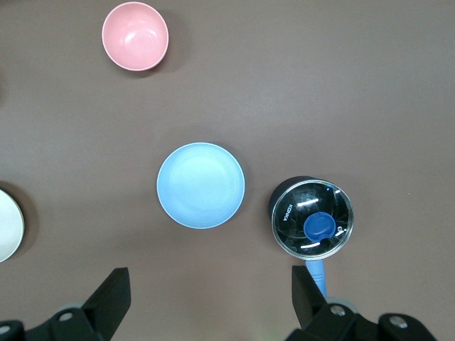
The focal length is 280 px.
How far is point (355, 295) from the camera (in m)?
0.678
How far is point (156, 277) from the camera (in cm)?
67.1
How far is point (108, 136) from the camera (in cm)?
63.4
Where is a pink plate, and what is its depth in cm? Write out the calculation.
Pixel: (135, 35)
Opposite edges: (102, 36), (168, 36)
Size in the image = 168 - 102 = 66 px
Actual size ~ 13.5 cm
Depth = focal length * actual size / size in the image = 280 * 13.5 / 66 = 57.3 cm
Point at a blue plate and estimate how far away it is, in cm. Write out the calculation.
Pixel: (201, 179)
Opposite edges: (157, 185), (244, 185)
Size in the image = 244 - 157 = 87 px
Actual size ~ 19.8 cm
Depth = focal length * actual size / size in the image = 280 * 19.8 / 87 = 63.7 cm
